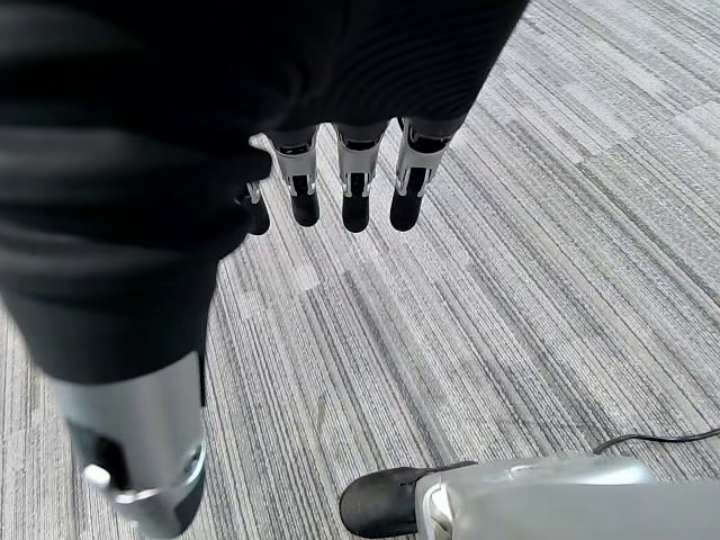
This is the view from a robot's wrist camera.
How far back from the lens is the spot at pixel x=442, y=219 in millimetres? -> About 566 mm from the camera.
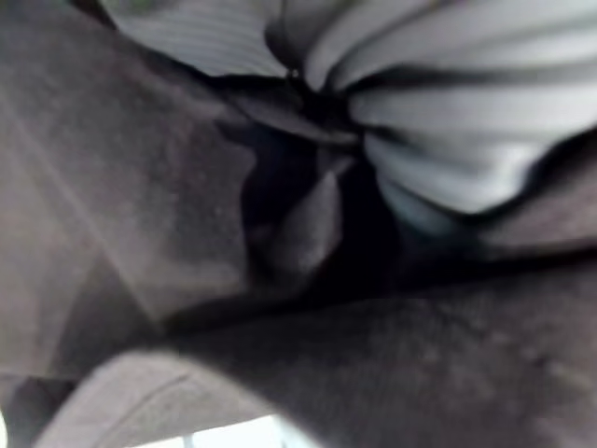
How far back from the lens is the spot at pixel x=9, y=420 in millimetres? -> About 61 mm from the camera.
